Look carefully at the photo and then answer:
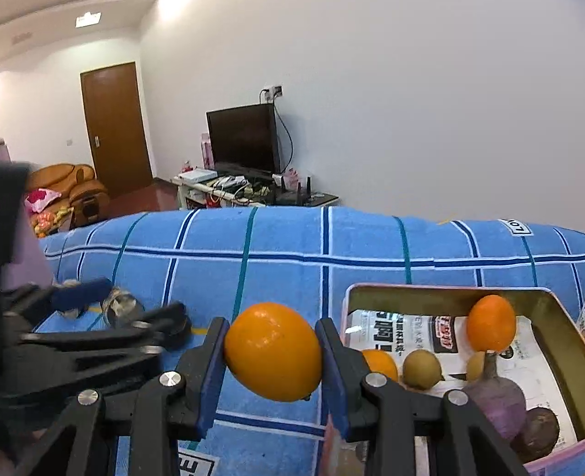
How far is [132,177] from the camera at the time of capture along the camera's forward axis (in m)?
3.82

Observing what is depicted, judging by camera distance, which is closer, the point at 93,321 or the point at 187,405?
the point at 187,405

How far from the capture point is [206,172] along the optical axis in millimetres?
2186

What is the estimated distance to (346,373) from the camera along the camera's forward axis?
82 millimetres

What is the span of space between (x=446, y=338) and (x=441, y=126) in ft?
3.65

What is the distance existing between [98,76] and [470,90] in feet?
14.83

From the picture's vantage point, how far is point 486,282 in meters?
0.23

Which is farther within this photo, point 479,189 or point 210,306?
point 479,189

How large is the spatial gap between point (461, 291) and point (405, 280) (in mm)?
58

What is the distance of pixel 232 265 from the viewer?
0.896 feet

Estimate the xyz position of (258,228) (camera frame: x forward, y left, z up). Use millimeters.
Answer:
(294, 36, 10)

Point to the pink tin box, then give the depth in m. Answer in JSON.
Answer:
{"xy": [445, 292], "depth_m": 0.204}

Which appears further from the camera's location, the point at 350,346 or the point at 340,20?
the point at 340,20

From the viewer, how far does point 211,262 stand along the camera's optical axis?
0.28 m

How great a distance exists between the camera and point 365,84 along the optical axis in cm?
120.1

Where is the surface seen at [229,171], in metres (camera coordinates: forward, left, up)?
(2.091, 0.480, 0.513)

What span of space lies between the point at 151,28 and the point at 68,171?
2.26 m

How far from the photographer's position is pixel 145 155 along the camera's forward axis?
387.1 cm
